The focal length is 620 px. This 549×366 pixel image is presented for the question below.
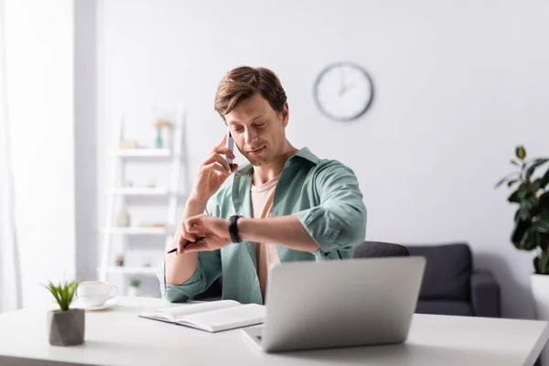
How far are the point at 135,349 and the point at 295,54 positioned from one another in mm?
3465

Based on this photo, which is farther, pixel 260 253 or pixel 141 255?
pixel 141 255

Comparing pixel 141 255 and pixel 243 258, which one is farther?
pixel 141 255

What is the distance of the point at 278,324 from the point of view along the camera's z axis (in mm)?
1001

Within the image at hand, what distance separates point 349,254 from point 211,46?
3.13m

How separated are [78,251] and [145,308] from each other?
10.5 feet

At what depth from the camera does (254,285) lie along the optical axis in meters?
1.66

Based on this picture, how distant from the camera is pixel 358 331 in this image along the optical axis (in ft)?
3.49

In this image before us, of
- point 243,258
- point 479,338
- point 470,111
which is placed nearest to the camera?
point 479,338

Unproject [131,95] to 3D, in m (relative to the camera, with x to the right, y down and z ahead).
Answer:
(-1.09, -0.66, 4.67)

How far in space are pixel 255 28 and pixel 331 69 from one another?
2.16 feet

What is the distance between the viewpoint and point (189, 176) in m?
4.54

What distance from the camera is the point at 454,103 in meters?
3.99

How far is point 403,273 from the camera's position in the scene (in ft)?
3.38

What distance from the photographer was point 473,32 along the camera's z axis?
3.95 metres

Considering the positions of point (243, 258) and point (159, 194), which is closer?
point (243, 258)

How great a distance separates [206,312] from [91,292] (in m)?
0.33

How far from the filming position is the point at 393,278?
1027mm

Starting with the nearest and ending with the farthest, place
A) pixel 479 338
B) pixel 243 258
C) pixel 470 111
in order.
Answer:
pixel 479 338, pixel 243 258, pixel 470 111

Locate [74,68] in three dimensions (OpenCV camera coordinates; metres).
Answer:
(-1.46, -0.84, 4.49)

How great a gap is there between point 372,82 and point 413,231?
102cm

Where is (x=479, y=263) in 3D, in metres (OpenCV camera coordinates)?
(1.30, 0.51, 3.92)

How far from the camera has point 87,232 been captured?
4629 mm
